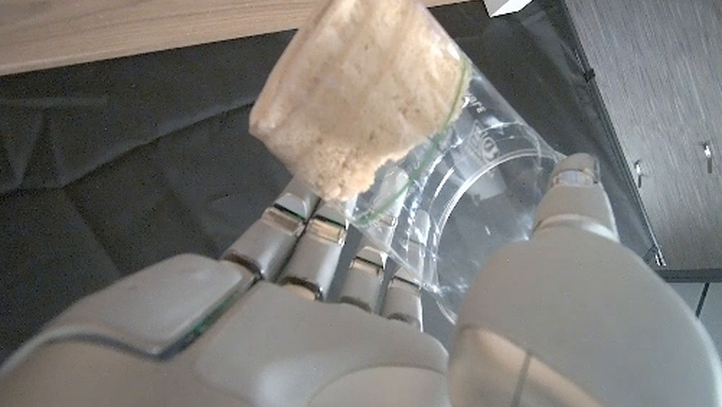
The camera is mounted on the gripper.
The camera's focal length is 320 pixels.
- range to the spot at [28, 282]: 0.369 meters.
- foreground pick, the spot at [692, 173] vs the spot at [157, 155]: The spot at [157, 155].
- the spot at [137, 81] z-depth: 0.437 meters.
